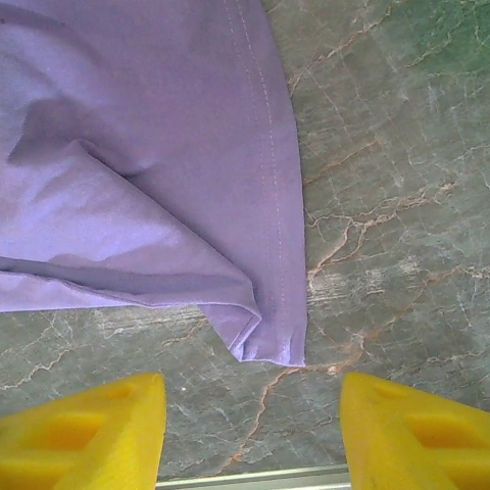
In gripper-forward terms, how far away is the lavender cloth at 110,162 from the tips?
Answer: Around 14.5 centimeters to go.
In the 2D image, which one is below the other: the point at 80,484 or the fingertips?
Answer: In the 2D image, the point at 80,484 is below the fingertips.
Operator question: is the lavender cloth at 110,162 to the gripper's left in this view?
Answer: yep
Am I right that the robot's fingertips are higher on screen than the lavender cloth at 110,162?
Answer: Nope.
